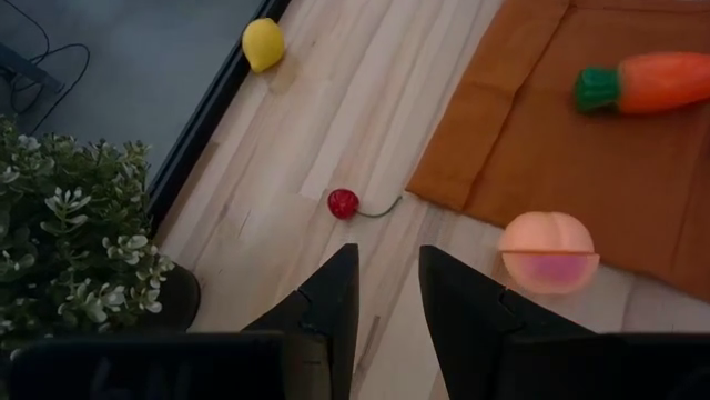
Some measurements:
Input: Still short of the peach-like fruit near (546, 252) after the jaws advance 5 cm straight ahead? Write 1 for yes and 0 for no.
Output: 1
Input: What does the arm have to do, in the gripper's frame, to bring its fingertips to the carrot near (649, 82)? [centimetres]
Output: right 18.3 cm, up 5.0 cm, forward 15.3 cm
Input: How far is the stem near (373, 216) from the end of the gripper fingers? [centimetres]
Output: 18.8 cm
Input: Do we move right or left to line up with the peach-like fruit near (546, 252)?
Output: right
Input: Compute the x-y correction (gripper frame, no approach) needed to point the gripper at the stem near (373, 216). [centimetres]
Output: right 0.2 cm, down 5.7 cm
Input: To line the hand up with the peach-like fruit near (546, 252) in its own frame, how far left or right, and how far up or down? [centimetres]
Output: right 9.7 cm, down 4.1 cm
